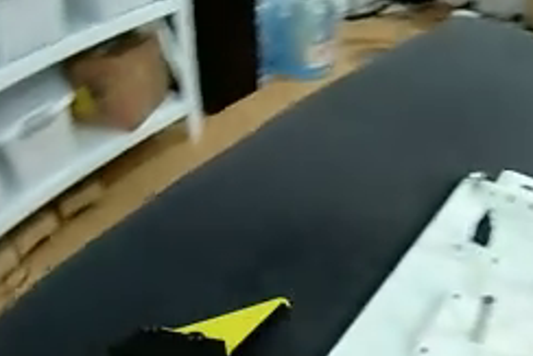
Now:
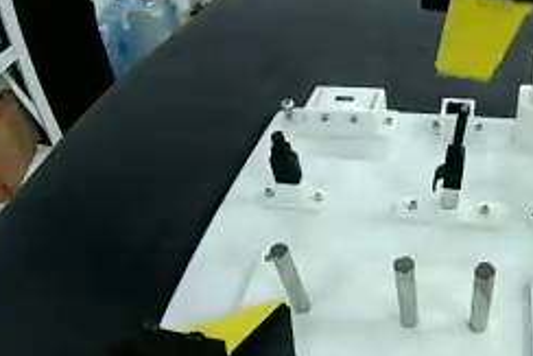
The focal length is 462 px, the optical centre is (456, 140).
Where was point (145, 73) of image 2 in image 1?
[340, 97]
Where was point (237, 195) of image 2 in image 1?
[430, 238]
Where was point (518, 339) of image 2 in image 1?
out of view
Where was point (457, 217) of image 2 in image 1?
out of view
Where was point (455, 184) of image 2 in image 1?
out of view
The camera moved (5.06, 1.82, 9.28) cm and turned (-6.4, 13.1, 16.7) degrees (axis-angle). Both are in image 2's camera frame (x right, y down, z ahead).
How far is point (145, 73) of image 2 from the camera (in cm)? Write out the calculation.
In image 1: (340, 97)
Lens distortion: too large to triangulate
Depth by eye ≈ 40.2 cm
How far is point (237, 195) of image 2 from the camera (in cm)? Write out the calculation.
In image 1: (430, 238)
Lens distortion: too large to triangulate
Depth by eye ≈ 25.7 cm
